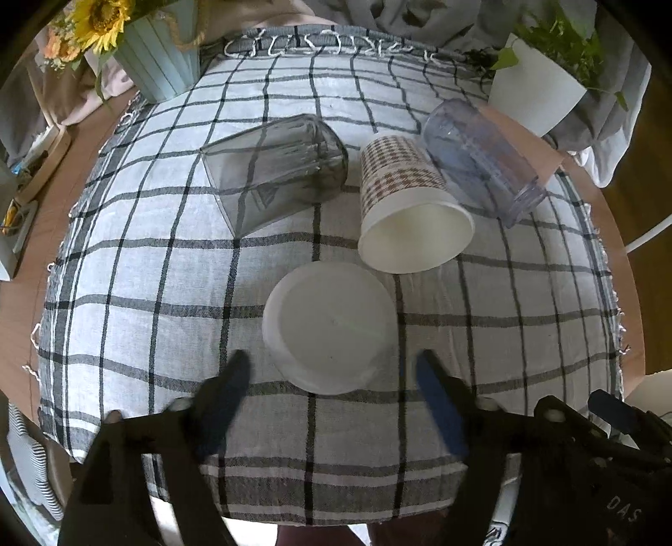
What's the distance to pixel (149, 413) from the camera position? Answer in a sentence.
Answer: From where the picture was taken, pixel (149, 413) is about 5.4 inches away.
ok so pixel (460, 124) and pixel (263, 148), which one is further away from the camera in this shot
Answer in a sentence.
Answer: From the camera's viewpoint, the farther of pixel (460, 124) and pixel (263, 148) is pixel (460, 124).
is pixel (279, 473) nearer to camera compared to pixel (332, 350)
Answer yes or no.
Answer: no
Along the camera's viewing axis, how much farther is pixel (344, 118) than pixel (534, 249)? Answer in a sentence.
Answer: Pixel (344, 118) sits deeper in the scene than pixel (534, 249), by 1.4 inches.
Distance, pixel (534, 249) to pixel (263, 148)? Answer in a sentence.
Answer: Pixel (534, 249) and pixel (263, 148) are 10.5 inches apart.
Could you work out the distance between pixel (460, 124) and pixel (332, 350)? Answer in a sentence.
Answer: The straight-line distance between pixel (460, 124) and pixel (332, 350) is 8.5 inches.
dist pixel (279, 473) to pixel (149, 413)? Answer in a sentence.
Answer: The estimated distance from pixel (149, 413) to pixel (279, 473) is 4.1 inches.
